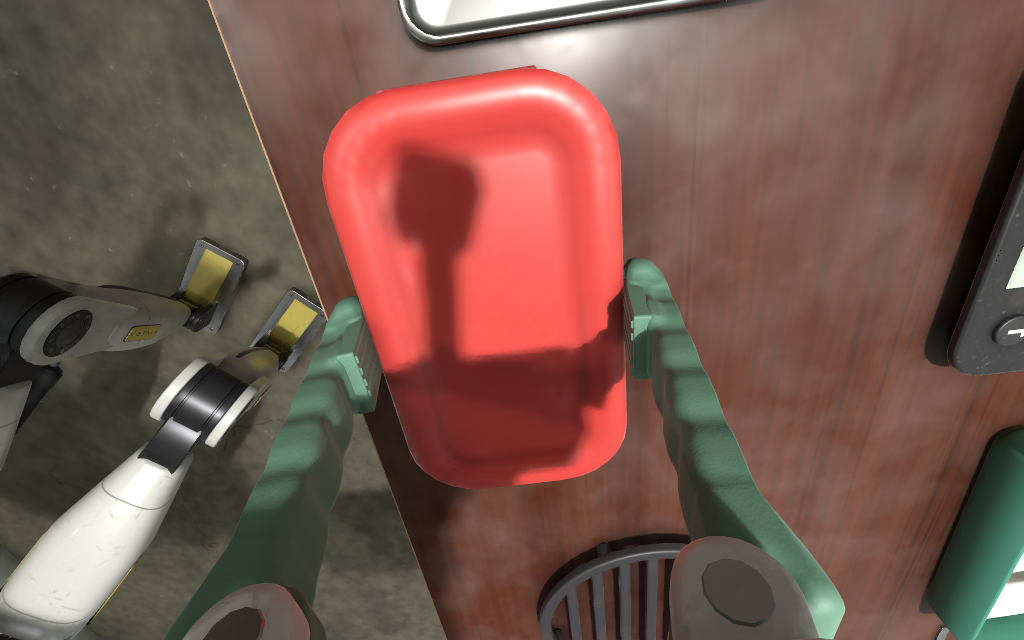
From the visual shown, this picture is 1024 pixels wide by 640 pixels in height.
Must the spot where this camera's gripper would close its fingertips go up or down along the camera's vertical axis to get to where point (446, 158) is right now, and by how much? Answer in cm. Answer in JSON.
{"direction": "up", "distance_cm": 5.0}

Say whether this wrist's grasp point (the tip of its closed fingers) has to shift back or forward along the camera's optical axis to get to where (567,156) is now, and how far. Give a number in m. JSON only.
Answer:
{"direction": "back", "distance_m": 0.037}

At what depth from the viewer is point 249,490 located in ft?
4.334

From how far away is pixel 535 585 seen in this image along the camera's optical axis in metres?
0.350

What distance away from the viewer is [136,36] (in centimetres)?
78.9

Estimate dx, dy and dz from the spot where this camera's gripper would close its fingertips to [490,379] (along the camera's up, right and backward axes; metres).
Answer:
(-0.027, -0.003, -0.003)

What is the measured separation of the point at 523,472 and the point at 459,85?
158 millimetres

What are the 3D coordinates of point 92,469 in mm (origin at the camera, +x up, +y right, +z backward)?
(-440, -1236, -1269)

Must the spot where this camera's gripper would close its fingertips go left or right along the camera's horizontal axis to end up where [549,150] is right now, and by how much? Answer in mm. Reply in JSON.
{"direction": "right", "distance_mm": 18}

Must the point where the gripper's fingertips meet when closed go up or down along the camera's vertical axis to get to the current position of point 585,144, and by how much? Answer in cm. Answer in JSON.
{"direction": "up", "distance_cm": 5.3}

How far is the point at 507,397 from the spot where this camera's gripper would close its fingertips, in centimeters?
3.6

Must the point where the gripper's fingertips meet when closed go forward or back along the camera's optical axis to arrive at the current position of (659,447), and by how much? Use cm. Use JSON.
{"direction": "forward", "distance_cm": 10.7}

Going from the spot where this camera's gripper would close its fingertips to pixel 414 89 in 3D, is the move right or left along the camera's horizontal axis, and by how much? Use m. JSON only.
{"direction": "left", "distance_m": 0.023}

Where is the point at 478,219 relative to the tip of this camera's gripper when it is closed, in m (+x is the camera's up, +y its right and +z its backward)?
(0.033, -0.006, 0.028)

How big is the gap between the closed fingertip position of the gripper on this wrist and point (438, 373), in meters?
0.034

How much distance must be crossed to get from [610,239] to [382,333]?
91mm

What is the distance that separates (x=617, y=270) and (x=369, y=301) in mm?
91

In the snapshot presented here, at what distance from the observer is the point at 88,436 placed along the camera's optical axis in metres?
1.212

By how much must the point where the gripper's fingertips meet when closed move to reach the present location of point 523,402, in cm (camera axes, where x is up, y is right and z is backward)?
(-3.8, 1.1, -0.8)

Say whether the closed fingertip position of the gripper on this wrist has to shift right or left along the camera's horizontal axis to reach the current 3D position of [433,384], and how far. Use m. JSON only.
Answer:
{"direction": "left", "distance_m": 0.027}
